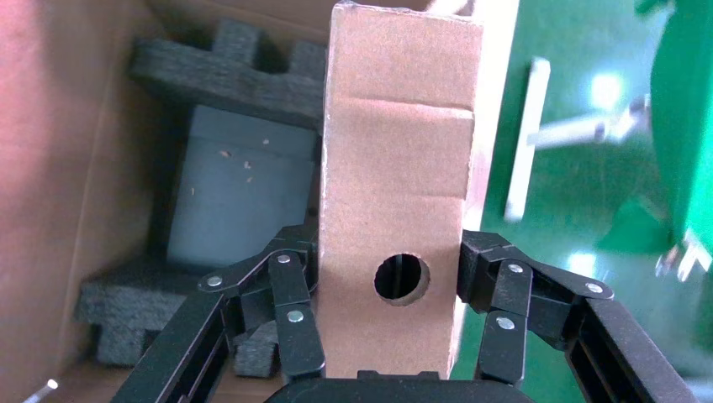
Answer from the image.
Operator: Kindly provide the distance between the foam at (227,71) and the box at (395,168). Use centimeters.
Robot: 30.5
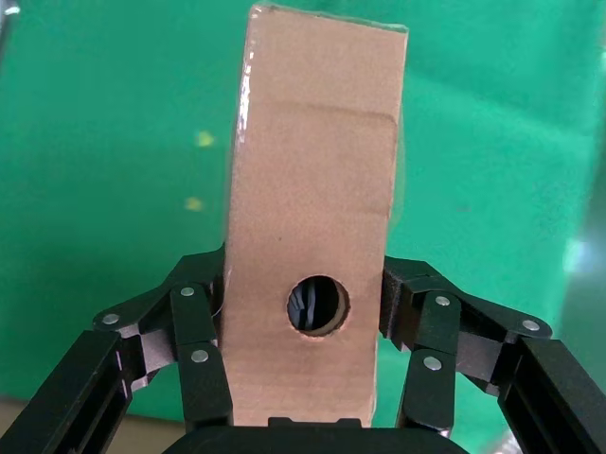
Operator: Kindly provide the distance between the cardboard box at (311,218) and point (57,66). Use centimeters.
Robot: 34.2
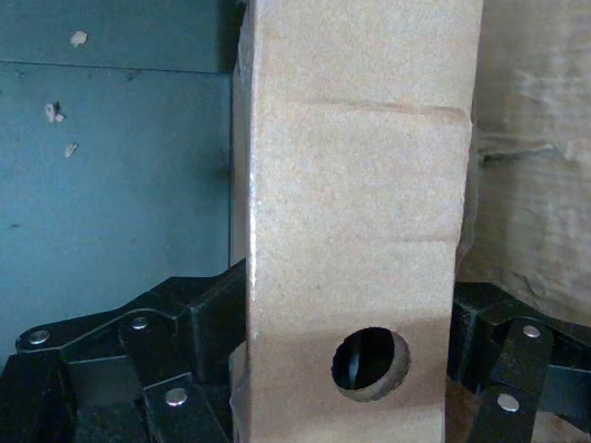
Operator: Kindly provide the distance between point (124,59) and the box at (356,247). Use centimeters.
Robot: 15.5
